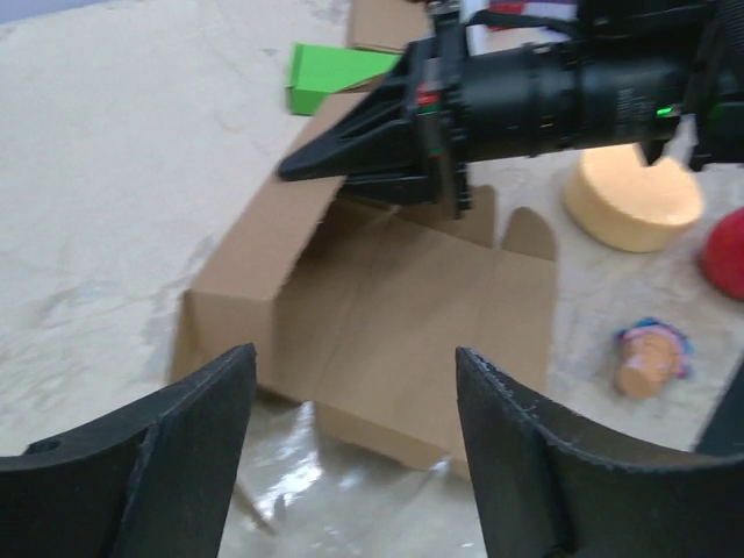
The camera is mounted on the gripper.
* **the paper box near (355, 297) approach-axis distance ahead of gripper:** 13 centimeters
